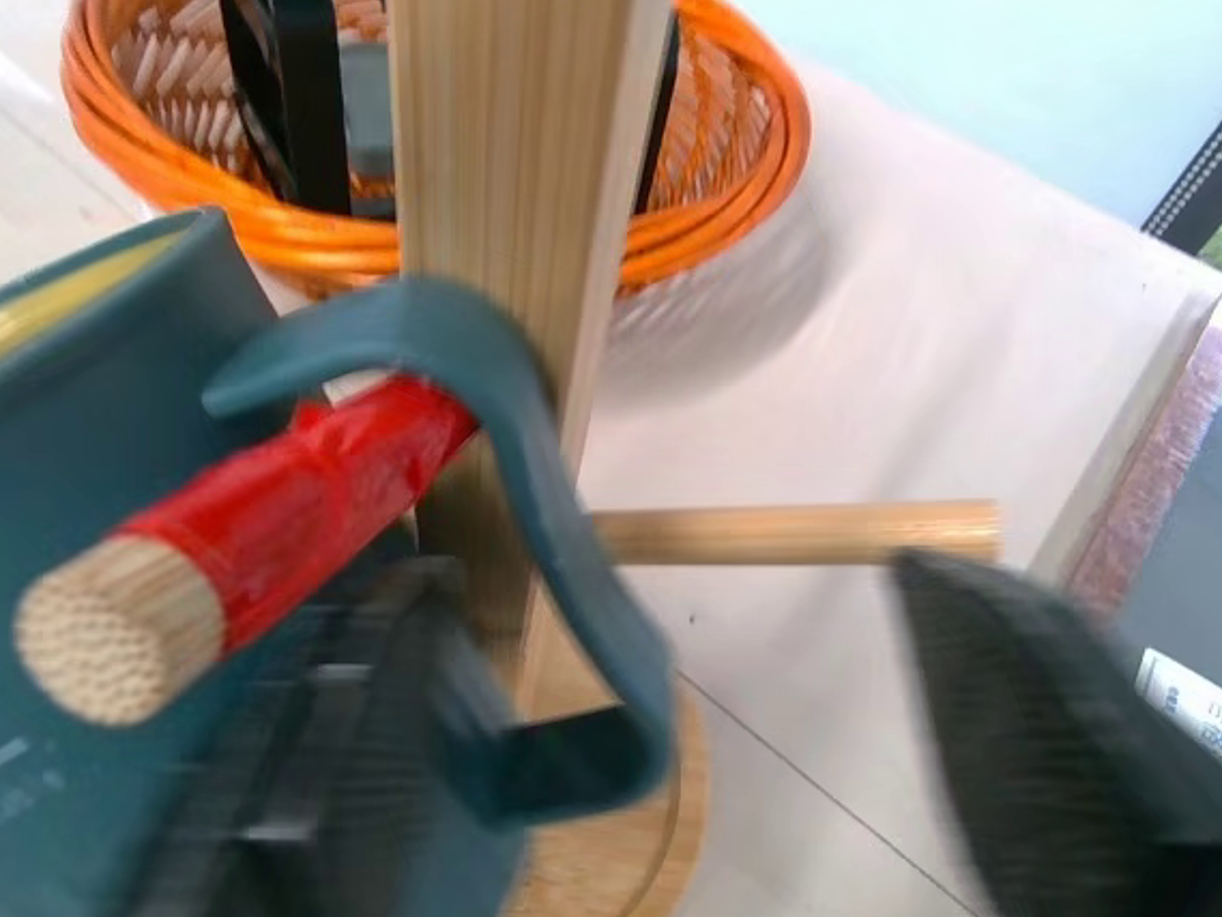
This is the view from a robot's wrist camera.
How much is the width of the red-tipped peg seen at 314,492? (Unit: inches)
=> Approximately 0.5in.
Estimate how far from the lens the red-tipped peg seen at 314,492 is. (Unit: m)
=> Approximately 0.071m.
